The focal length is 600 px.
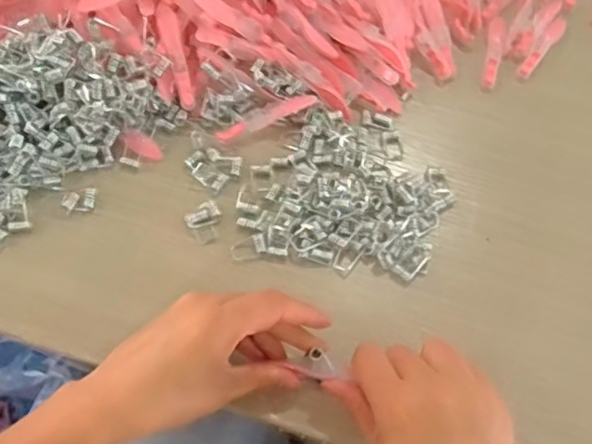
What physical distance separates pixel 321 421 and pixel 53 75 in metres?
0.29

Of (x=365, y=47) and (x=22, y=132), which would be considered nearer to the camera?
(x=22, y=132)

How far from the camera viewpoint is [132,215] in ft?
1.33

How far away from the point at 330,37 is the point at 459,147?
13.1 centimetres

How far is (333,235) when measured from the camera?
397mm

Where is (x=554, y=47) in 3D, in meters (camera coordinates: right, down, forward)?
(0.211, -0.142, 0.488)

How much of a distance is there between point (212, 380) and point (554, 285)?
236 mm

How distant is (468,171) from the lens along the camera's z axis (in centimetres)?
43.7

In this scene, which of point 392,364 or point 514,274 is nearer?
point 392,364

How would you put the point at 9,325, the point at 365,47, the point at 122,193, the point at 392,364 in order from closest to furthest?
the point at 392,364, the point at 9,325, the point at 122,193, the point at 365,47

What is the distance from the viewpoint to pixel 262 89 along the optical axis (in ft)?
1.43

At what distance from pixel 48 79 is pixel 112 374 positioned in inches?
8.47

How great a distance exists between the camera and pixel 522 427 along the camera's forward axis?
362 millimetres

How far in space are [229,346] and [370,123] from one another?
8.48 inches

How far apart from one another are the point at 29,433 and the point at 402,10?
1.279 ft

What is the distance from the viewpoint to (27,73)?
406 millimetres

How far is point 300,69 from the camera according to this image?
17.59 inches

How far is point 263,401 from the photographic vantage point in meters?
0.36

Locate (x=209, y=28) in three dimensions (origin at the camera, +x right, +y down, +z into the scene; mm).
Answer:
(-63, -141, 434)

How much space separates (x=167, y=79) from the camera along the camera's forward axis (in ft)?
1.41

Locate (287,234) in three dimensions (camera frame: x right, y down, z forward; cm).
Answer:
(-0.6, 0.9, 39.5)

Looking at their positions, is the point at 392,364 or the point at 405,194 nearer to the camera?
the point at 392,364

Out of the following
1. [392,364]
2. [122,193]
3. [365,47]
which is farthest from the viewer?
[365,47]
